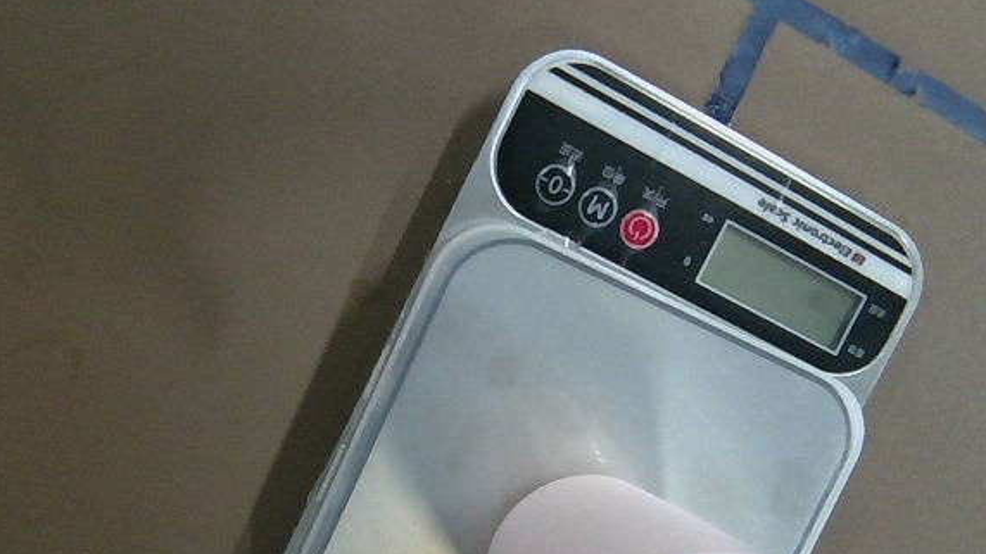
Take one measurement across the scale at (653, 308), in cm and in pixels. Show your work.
Real size ~ 14.7 cm
Opposite edges: (389, 343), (811, 550)
Size in pixels = sqrt((811 - 389)**2 + (550 - 343)**2) = 470 px
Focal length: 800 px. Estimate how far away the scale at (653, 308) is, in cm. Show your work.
Distance = focal length * real size / size in pixels = 800 * 14.7 / 470 = 25.0 cm
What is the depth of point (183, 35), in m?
0.23
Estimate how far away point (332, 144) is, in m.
0.24
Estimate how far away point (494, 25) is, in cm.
24.6
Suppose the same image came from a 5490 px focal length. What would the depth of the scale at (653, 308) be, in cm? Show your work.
Distance = focal length * real size / size in pixels = 5490 * 14.7 / 470 = 171.7 cm
